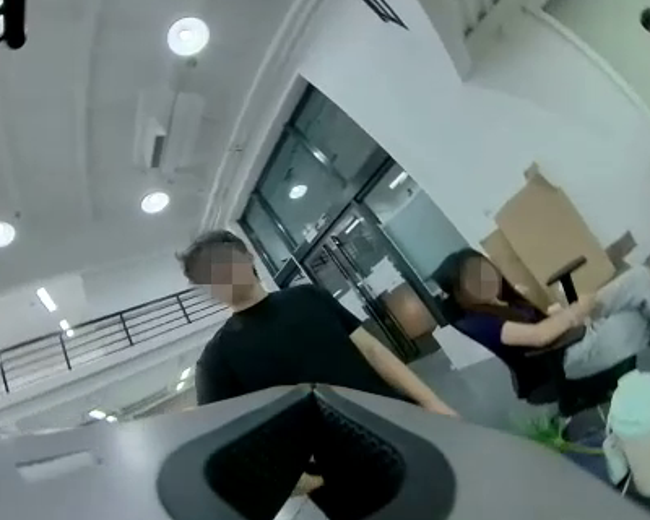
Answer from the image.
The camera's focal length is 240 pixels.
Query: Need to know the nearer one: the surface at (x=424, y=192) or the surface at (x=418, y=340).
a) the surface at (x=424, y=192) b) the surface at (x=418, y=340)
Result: a
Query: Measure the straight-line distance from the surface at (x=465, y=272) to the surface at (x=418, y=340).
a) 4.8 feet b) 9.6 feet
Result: b
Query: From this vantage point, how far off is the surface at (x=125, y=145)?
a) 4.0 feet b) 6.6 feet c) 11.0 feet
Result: c
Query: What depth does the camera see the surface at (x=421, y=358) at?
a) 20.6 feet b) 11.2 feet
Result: b
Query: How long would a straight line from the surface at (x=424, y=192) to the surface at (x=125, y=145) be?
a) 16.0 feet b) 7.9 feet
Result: a
